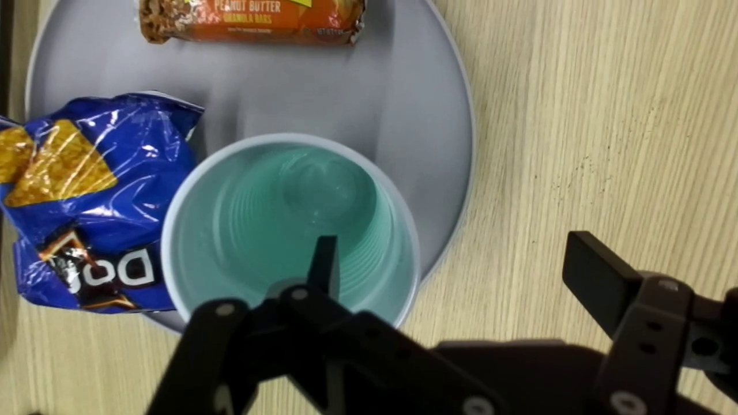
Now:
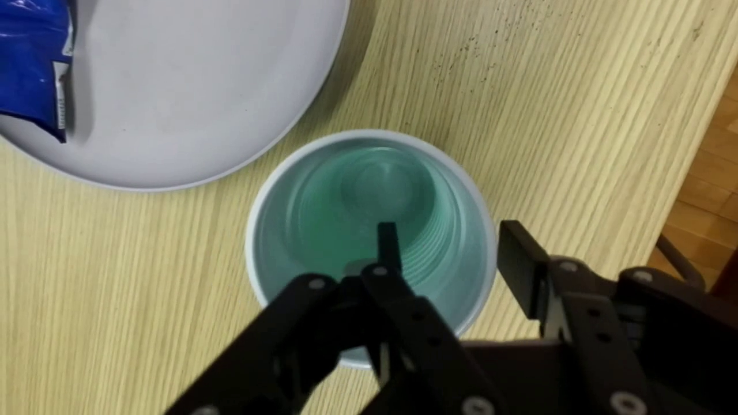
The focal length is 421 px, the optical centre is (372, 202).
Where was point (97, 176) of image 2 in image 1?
hidden
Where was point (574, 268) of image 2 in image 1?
on the gripper
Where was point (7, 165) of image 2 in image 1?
[160, 341]
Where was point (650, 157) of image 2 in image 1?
out of view
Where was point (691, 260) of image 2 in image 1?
out of view
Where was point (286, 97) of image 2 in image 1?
[420, 241]
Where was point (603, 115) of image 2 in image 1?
[722, 203]
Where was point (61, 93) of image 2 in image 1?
hidden
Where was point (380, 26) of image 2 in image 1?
[497, 161]
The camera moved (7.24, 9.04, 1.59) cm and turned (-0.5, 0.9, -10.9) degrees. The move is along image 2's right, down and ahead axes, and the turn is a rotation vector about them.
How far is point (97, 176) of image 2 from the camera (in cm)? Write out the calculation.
In image 1: hidden, so can't triangulate
Depth ~ 26.7 cm
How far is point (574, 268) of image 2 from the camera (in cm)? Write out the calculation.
In image 1: it moves with the camera, so can't triangulate
Depth ~ 12.2 cm
